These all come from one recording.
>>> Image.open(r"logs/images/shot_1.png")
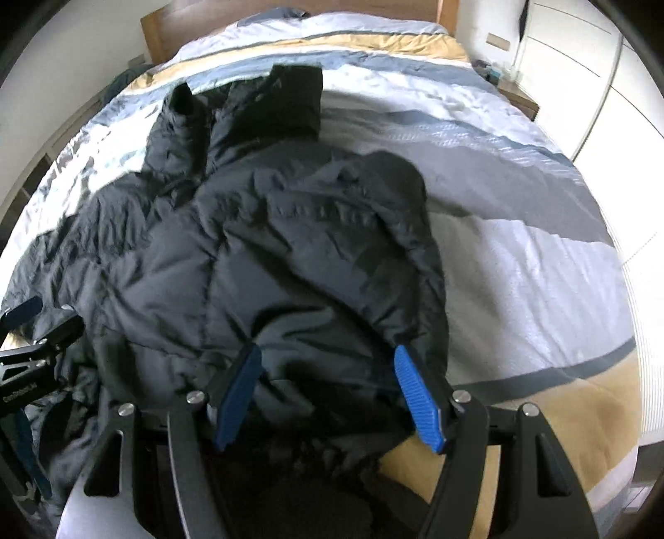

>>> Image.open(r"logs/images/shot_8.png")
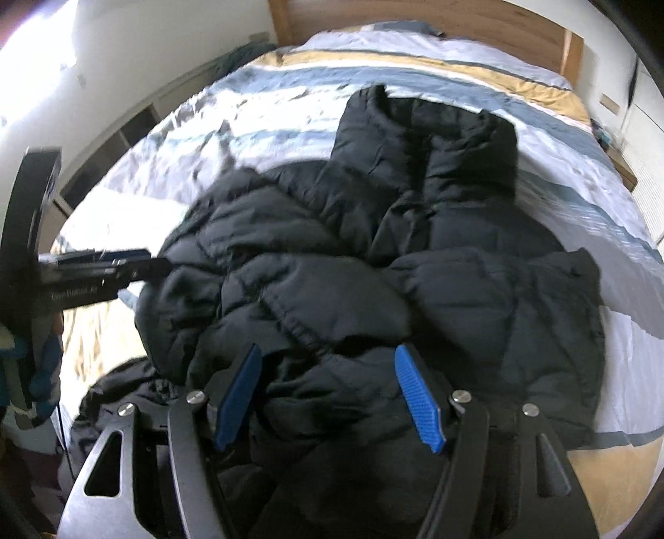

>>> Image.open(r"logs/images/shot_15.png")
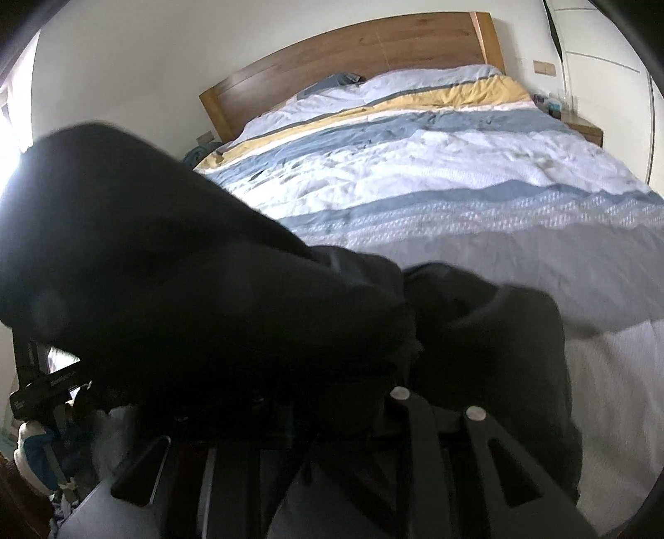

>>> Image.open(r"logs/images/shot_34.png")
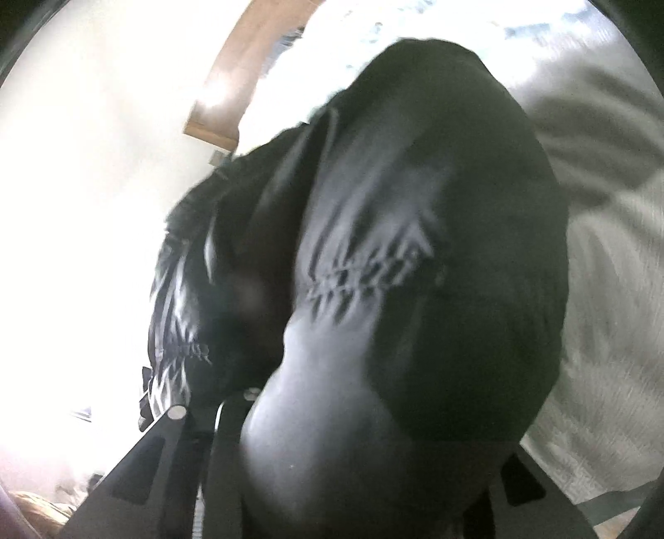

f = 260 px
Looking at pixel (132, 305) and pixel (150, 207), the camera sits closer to pixel (132, 305).
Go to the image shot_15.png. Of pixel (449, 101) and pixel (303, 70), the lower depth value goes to pixel (449, 101).
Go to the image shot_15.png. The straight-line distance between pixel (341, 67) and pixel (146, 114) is 138.5 cm.
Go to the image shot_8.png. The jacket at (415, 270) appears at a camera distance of 20.8 cm.
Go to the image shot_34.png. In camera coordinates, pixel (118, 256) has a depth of 127.9 cm.
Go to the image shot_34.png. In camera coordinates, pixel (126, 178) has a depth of 136.2 cm.
